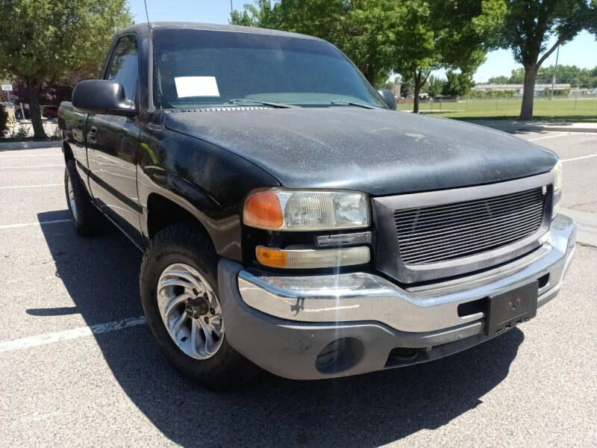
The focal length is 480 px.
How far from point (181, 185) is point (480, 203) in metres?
1.36

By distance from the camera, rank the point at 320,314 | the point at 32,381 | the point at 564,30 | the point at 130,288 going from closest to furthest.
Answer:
the point at 320,314 < the point at 32,381 < the point at 130,288 < the point at 564,30

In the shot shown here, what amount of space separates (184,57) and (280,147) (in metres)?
1.34

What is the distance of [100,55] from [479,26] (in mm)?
15342

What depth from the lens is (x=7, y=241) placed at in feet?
16.6

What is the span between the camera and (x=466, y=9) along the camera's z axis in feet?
71.1

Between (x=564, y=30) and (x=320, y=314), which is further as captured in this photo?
(x=564, y=30)

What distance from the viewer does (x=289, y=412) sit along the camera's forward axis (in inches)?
90.7

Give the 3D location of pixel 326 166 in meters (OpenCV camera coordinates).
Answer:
(0.11, -0.23, 1.91)

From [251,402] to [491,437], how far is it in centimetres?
111

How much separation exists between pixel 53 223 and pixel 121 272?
2.22 m

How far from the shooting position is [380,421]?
2.23 metres

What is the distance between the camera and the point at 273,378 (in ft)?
8.39

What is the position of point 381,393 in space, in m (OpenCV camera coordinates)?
(0.42, 0.86, 2.45)

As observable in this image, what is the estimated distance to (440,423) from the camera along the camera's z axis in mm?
2227

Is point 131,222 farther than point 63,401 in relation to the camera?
Yes

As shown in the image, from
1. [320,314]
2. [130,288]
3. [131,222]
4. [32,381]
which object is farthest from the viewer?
[130,288]

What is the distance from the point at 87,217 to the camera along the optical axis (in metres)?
5.01

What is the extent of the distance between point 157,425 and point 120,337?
0.96 metres

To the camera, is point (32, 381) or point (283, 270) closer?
point (283, 270)

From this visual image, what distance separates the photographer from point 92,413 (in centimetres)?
228

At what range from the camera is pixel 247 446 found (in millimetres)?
2078

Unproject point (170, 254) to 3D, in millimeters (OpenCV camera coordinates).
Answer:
(-625, 151, 2365)
